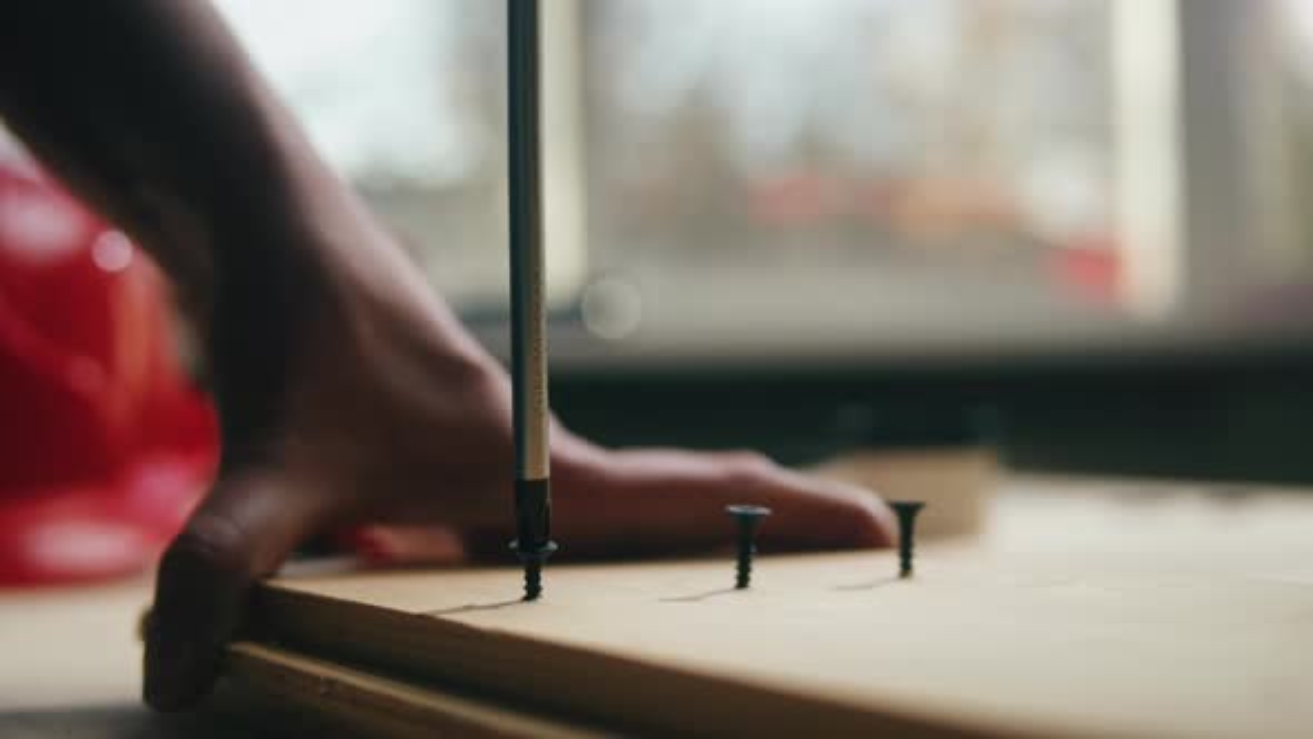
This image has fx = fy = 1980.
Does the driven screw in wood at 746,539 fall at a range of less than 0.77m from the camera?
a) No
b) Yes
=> b
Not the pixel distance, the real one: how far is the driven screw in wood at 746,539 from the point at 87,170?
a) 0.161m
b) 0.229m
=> a
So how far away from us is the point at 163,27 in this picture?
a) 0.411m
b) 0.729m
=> a
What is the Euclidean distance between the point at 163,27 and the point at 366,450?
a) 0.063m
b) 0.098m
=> b
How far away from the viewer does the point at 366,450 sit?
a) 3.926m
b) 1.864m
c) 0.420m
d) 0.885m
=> c
